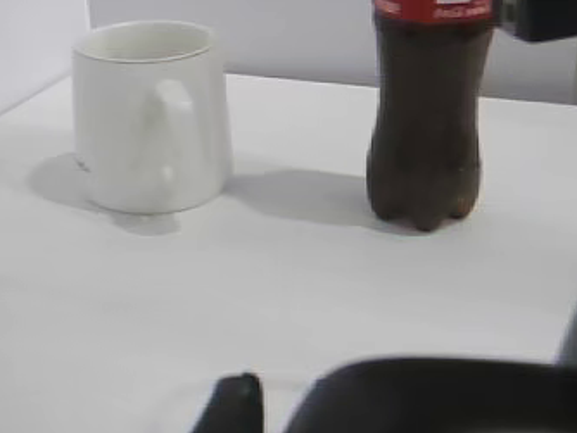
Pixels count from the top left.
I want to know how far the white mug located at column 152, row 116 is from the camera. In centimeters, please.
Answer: Approximately 44.5 cm
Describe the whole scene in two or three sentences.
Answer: A white mug and a bottle of dark drink with a red label stand on a white surface. The mug is on the left and the bottle is to its right. Black parts, likely of the gripper, show at the bottom edge.
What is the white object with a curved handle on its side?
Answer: It is a white mug.
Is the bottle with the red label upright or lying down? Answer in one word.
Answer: Upright
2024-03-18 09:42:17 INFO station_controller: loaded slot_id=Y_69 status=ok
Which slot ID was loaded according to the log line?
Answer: Slot ID Y_69
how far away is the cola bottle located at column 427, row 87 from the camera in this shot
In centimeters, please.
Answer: Approximately 43.0 cm
